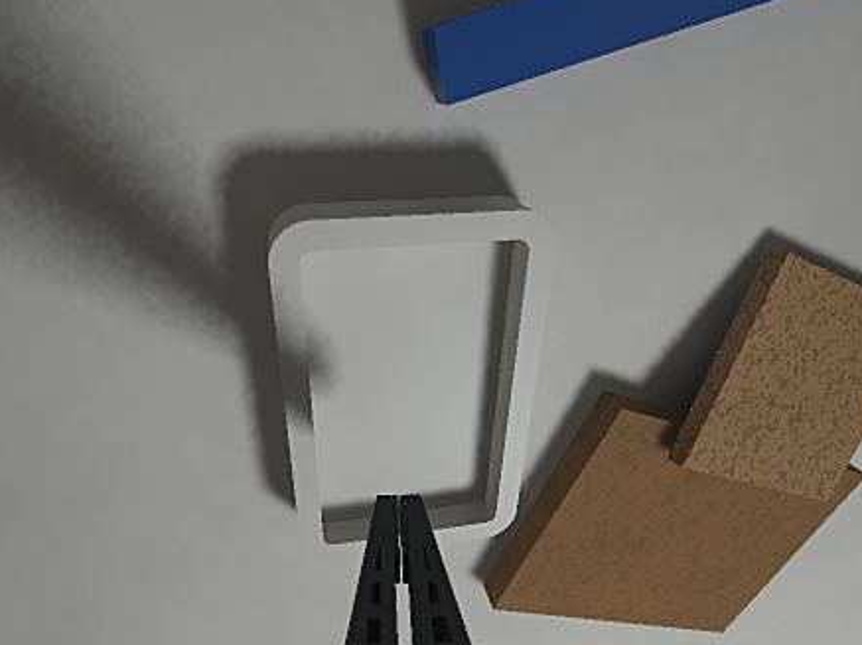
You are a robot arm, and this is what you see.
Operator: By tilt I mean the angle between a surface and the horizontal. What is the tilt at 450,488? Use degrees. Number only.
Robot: 0
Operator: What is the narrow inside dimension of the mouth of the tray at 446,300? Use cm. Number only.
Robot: 5.8
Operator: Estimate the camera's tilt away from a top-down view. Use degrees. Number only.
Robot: 28
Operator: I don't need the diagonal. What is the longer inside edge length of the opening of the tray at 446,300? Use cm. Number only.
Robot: 9.6
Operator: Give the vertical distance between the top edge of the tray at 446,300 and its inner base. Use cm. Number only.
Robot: 1.0
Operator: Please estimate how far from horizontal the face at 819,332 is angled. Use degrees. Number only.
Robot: 11
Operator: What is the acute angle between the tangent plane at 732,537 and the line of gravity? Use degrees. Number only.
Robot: 90
